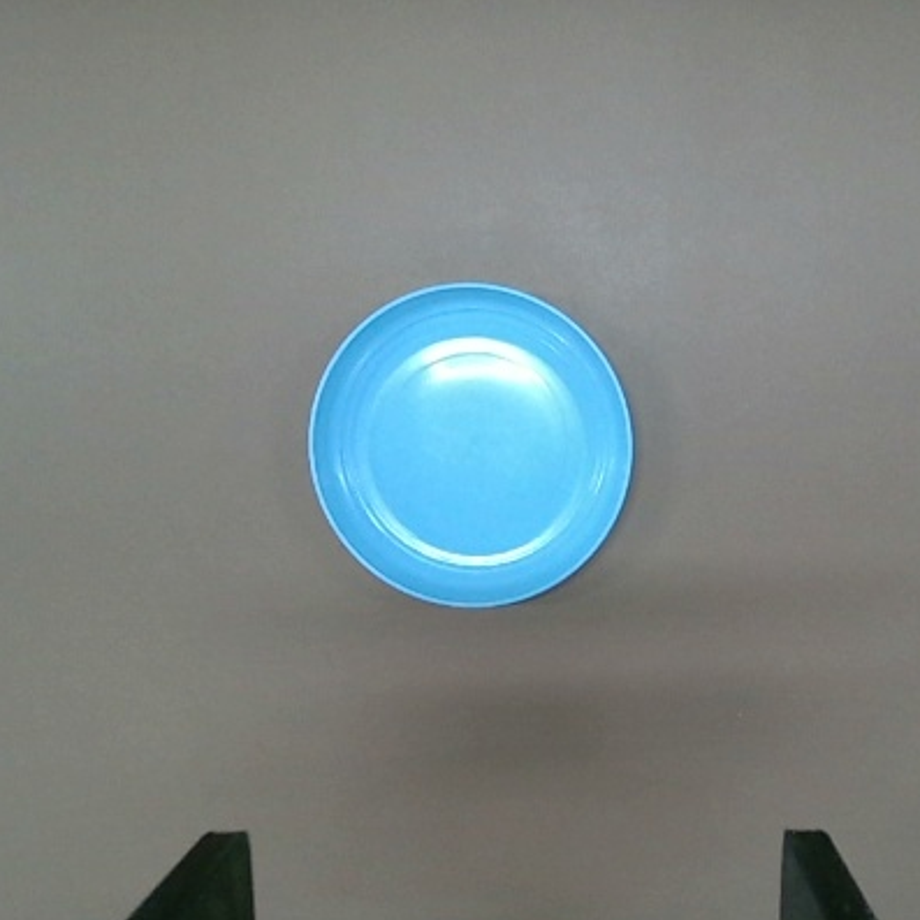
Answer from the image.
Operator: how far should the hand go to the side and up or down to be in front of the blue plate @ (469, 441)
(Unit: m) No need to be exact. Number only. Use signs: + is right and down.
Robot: -0.06, -0.07
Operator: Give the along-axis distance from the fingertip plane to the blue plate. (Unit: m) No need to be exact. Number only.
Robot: 0.40
